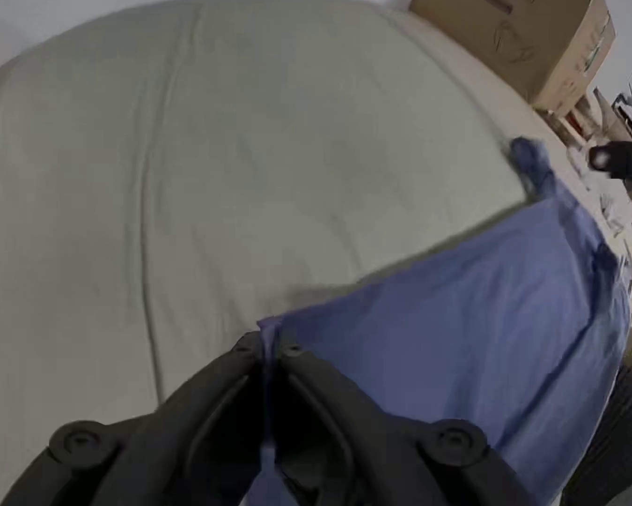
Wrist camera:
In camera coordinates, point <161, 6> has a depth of 34 cm.
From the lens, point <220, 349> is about 15 cm away.
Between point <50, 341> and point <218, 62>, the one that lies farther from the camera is point <218, 62>.
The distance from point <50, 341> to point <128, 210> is 11 cm.
